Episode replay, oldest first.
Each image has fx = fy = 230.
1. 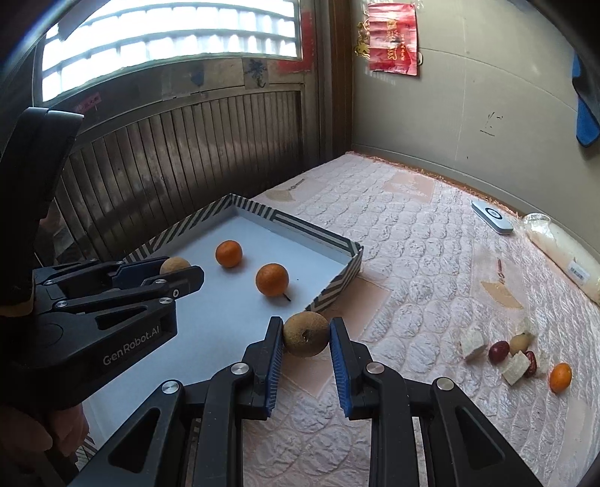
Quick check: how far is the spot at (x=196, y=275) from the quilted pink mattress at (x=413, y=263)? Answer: 9.3 inches.
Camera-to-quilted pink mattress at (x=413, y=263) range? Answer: 10.2 inches.
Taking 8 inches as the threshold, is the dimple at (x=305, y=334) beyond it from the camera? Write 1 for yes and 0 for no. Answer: 0
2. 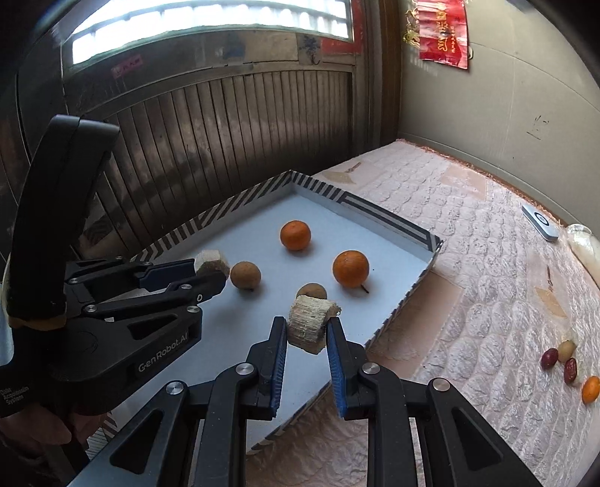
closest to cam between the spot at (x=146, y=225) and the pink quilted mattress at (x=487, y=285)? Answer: The pink quilted mattress at (x=487, y=285).
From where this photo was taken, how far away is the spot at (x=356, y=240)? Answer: 9.8 inches.
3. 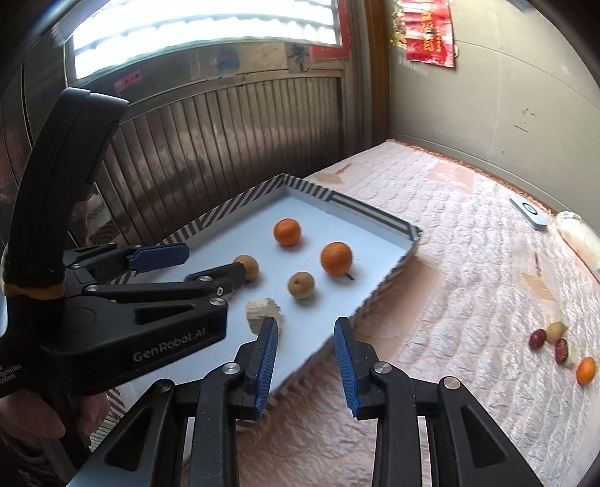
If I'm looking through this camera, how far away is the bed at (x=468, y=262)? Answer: 8.9 inches.
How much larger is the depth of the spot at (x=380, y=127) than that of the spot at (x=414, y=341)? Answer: 18.8 inches.
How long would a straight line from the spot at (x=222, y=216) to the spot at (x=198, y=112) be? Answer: 8.0 inches.
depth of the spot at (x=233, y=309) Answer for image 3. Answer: 8.4 inches.
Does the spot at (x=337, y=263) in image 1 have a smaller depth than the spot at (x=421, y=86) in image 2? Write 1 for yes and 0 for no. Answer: 1
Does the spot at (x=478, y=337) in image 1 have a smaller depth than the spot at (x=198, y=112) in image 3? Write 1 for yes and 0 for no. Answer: 1
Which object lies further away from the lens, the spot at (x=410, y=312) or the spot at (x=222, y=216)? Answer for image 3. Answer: The spot at (x=222, y=216).
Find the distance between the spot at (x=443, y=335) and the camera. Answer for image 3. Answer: 6.8 inches.
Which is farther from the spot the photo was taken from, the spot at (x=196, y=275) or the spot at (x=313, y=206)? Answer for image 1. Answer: The spot at (x=313, y=206).
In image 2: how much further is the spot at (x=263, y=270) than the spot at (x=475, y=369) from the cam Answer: 3.5 inches.
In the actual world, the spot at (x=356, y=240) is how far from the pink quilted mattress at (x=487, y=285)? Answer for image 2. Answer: 6.4 inches.
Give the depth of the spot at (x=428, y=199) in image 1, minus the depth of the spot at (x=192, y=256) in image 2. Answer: 5.3 inches.
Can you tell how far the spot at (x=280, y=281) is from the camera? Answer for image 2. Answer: 8.6 inches.
